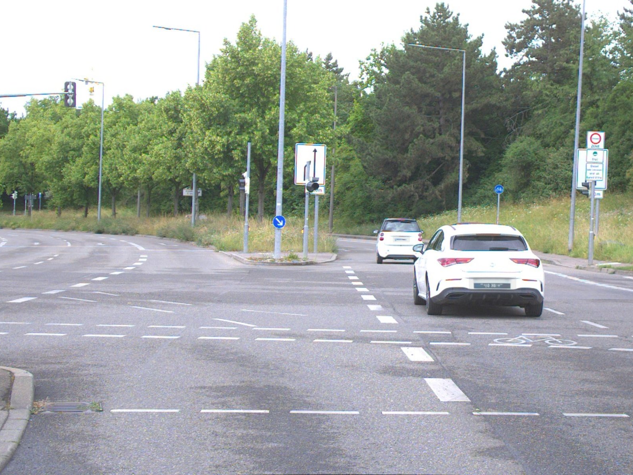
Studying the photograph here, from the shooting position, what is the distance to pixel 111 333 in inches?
668

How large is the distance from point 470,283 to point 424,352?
16.7 feet

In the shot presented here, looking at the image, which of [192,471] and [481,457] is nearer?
[192,471]

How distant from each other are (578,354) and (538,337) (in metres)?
2.33

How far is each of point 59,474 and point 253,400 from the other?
10.5 ft

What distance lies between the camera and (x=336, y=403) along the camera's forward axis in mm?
10983

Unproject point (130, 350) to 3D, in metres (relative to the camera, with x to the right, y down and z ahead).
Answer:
(-2.02, 1.22, 14.80)

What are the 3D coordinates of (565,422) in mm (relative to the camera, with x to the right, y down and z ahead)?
(1836, 1355, 9961)

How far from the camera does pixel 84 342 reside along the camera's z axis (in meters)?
15.6

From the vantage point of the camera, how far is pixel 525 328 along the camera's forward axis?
18846 mm

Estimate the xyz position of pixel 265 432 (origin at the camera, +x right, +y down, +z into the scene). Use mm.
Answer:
(-355, 1351, 9480)

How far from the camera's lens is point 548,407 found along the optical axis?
35.3 ft

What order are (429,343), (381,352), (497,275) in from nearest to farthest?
(381,352) < (429,343) < (497,275)

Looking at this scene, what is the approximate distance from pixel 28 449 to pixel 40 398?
1.95 metres

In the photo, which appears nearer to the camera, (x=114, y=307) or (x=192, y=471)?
(x=192, y=471)

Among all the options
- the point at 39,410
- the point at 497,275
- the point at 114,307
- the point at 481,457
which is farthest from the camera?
the point at 114,307

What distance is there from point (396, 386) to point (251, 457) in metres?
3.82

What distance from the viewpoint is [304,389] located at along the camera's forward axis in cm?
1167

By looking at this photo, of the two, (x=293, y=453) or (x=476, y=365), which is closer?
(x=293, y=453)

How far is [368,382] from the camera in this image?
12.2 metres

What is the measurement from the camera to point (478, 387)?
38.9ft

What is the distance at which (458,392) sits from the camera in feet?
38.0

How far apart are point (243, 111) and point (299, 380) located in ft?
164
